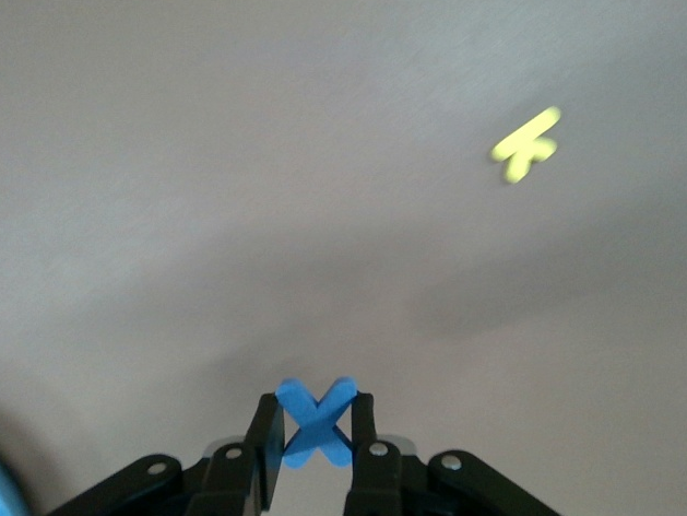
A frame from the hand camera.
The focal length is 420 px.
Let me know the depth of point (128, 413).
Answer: Roughly 0.270m.
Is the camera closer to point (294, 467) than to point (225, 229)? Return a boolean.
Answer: True
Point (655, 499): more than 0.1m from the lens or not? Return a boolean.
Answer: True
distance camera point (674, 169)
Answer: Roughly 0.218m.
